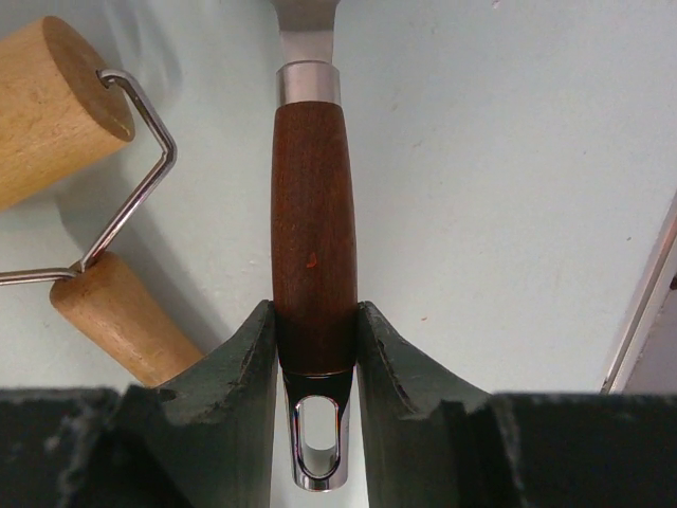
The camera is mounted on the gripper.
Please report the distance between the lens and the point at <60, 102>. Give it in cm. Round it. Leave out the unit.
12
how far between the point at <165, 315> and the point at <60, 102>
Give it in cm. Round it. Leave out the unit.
10
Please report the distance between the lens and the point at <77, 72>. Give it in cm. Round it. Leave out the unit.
12
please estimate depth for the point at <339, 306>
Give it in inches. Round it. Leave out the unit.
5
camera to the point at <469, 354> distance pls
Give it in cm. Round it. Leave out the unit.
26
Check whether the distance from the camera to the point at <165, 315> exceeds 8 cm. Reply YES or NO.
YES.
